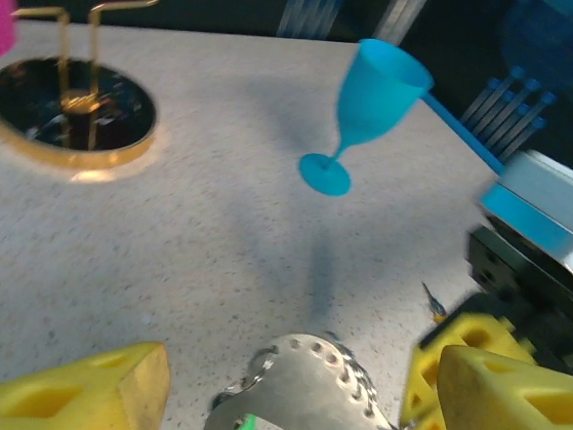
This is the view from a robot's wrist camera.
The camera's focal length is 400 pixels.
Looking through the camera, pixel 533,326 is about 16 centimeters away.
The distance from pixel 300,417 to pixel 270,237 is 26 centimeters.
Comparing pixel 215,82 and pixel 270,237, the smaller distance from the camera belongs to pixel 270,237.
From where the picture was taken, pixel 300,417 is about 16 centimeters away.
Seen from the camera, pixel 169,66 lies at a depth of 55 centimeters.
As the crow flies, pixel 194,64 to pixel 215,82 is 4 centimeters.
